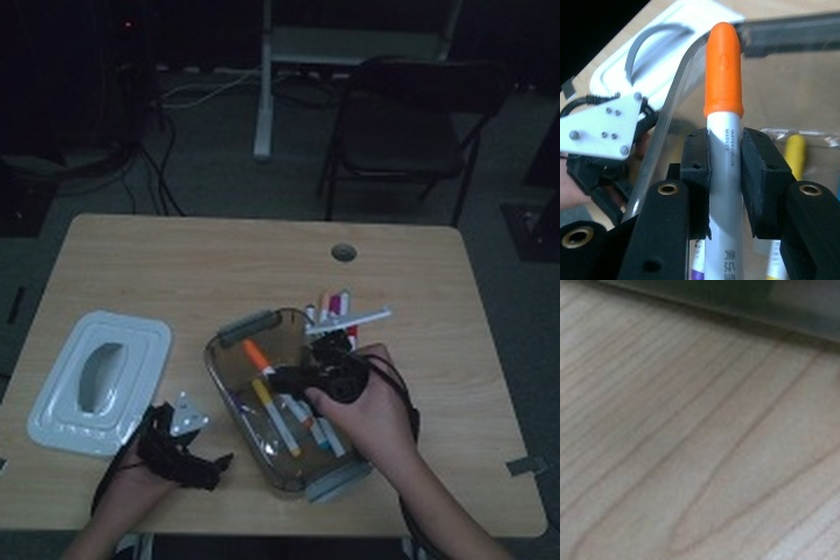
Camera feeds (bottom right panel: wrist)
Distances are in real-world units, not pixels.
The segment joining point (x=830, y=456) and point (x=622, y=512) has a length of 43 mm.
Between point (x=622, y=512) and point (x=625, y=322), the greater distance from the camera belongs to point (x=625, y=322).
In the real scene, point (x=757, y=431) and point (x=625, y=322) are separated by 38 mm, point to point.
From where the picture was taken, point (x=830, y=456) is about 115 mm away.
